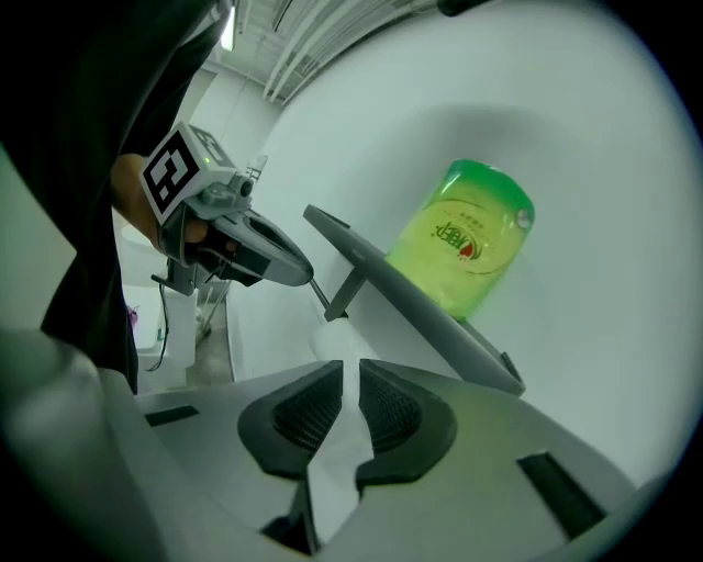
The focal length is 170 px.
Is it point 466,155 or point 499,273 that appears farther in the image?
point 466,155

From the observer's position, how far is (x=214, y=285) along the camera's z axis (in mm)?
1035

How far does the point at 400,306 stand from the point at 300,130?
1114 mm

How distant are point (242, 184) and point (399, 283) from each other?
178 mm

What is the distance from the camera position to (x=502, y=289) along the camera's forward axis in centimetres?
13.0

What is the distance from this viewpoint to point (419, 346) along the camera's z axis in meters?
0.18

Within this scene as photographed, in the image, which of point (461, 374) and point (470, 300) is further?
point (470, 300)

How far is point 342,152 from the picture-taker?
367mm

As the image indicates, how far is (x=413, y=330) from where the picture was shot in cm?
18.6

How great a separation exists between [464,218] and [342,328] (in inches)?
5.13

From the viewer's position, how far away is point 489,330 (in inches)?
5.19

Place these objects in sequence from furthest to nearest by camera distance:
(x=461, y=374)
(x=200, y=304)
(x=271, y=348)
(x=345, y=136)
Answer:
(x=200, y=304) → (x=271, y=348) → (x=345, y=136) → (x=461, y=374)

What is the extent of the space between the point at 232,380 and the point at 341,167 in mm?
1194

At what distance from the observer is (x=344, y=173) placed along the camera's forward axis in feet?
1.11

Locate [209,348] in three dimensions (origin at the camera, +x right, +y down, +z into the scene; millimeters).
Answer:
(-912, 452, 839)

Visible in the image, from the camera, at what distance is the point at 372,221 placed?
0.851 ft

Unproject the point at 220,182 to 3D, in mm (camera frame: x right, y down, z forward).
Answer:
(-125, -92, 122)

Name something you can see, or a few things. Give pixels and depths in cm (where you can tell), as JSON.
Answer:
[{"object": "crumpled white tissue strip", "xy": [334, 461]}, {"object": "old white roll", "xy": [330, 335], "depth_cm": 14.6}]
